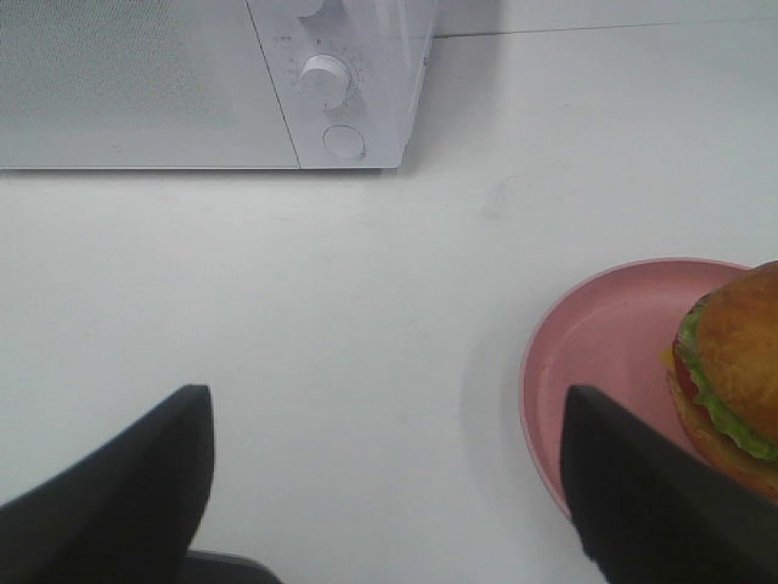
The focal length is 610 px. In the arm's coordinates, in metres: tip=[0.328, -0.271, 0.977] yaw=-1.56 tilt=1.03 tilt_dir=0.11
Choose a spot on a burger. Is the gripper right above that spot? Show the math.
Burger: at (736, 371)
Spot straight below the gripper: below the picture
Offset right in the picture ≈ 0.147 m
Offset up in the picture ≈ 0.091 m
Picture right, in the arm's axes = (cos(yaw), sin(yaw)) = (cos(-1.56), sin(-1.56)) = (0.011, -1.000)
Picture up, in the arm's axes = (-sin(yaw), cos(yaw)) = (1.000, 0.011)
Move = offset right × picture right + offset up × picture up = 0.147 × (0.011, -1.000) + 0.091 × (1.000, 0.011) = (0.093, -0.146) m
Goal = tip + move = (0.328, -0.271) + (0.093, -0.146) = (0.421, -0.417) m
Distance to move = √(0.093² + (-0.146)²) = 0.173 m
Lined up (within 0.02 m)? 0.173 ≥ 0.02, so no
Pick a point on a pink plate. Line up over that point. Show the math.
Pink plate: at (596, 353)
Spot straight below the gripper: below the picture
Offset right in the picture ≈ 0.105 m
Offset up in the picture ≈ 0.149 m
Picture right, in the arm's axes = (cos(yaw), sin(yaw)) = (cos(-1.56), sin(-1.56)) = (0.011, -1.000)
Picture up, in the arm's axes = (-sin(yaw), cos(yaw)) = (1.000, 0.011)
Move = offset right × picture right + offset up × picture up = 0.105 × (0.011, -1.000) + 0.149 × (1.000, 0.011) = (0.150, -0.103) m
Goal = tip + move = (0.328, -0.271) + (0.150, -0.103) = (0.478, -0.374) m
Distance to move = √(0.150² + (-0.103)²) = 0.182 m
Lined up before the move (within 0.02 m)? 0.182 ≥ 0.02, so no
